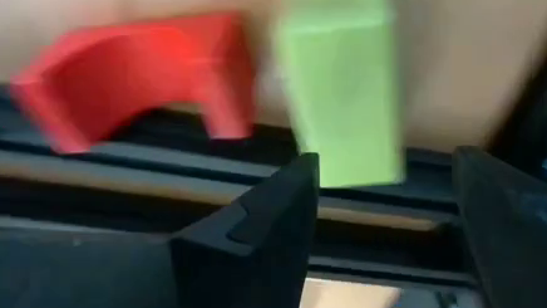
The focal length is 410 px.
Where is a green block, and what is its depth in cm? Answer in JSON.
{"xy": [335, 33], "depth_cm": 10.7}
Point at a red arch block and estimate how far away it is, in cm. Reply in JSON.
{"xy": [123, 69], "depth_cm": 13.2}
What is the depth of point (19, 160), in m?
0.149
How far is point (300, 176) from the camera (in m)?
0.082
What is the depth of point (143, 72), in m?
0.136
